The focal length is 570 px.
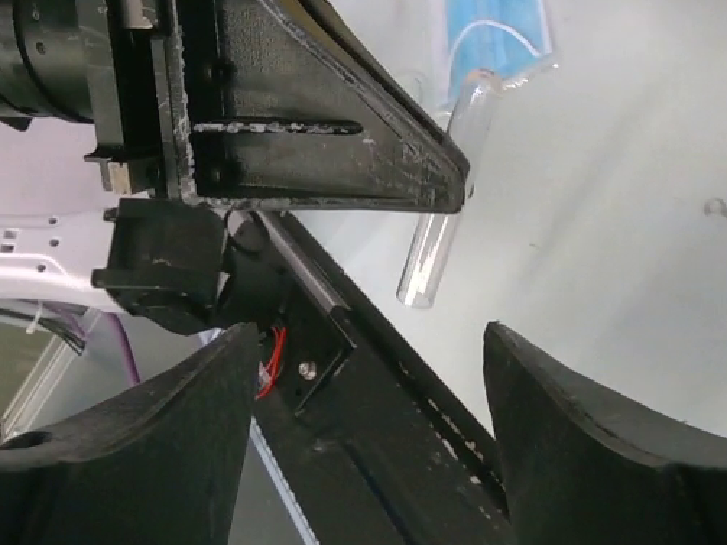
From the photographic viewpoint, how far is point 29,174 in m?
0.63

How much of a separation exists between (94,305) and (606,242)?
1.109 ft

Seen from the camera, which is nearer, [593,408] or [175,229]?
[593,408]

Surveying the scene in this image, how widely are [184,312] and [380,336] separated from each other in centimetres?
13.9

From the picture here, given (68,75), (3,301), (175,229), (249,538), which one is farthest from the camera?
(3,301)

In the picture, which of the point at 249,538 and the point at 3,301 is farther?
the point at 3,301

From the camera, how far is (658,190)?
1.023 feet

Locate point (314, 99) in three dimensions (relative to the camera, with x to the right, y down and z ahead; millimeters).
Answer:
(-14, -50, 163)

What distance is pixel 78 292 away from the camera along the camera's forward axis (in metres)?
0.38

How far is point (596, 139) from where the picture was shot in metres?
0.35

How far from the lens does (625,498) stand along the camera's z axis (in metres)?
0.07

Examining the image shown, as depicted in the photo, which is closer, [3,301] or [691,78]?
[691,78]

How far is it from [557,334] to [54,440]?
0.964 feet

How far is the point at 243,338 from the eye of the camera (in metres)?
0.14

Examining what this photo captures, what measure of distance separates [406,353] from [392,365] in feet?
0.04

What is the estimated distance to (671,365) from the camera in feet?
0.93

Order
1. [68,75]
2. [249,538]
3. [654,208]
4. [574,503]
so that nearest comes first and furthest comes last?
[574,503]
[68,75]
[654,208]
[249,538]

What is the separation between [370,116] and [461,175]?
31 millimetres

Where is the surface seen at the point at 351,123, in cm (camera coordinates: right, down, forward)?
(-0.3, -4.3, 16.2)

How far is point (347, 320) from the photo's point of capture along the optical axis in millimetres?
433

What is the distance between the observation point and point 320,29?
0.16 metres

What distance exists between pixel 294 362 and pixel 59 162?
1.294 feet

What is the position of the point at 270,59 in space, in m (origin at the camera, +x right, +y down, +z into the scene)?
(-0.026, -0.061, 0.162)
